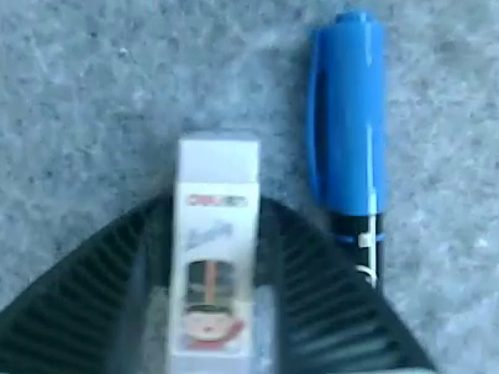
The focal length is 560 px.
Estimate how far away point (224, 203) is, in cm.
10.6
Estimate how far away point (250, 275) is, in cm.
10.6
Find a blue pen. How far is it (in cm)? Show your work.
Location: (346, 108)
Endpoints: (345, 12), (345, 248)
Size in the image = 248 - 12 = 236 px
Real size: about 4.8 cm
Depth = focal length * real size / size in the image = 560 * 4.8 / 236 = 11.4 cm
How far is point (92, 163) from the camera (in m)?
0.120
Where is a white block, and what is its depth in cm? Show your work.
Location: (216, 231)
Endpoints: (171, 268), (254, 271)
Size in the image = sqrt((254 - 171)^2 + (271 - 268)^2) = 83 px
Real size: about 1.6 cm
Depth = focal length * real size / size in the image = 560 * 1.6 / 83 = 10.8 cm
